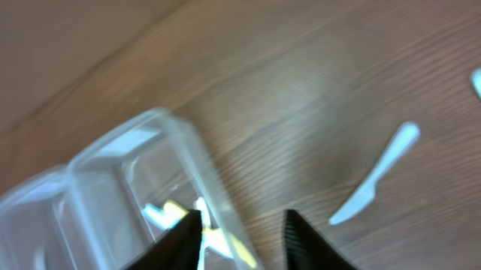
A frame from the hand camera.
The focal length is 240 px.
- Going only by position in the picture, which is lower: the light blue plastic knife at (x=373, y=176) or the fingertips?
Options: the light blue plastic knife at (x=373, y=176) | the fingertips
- the fingertips
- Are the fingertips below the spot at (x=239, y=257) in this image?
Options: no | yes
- no
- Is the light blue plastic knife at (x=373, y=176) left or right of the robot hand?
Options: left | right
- right
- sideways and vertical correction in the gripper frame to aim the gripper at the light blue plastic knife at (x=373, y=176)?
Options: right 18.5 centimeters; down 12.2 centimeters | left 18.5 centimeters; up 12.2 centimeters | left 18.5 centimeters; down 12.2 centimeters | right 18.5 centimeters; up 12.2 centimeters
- right 18.5 centimeters; down 12.2 centimeters
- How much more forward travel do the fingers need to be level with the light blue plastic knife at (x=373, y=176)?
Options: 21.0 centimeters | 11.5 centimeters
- 21.0 centimeters
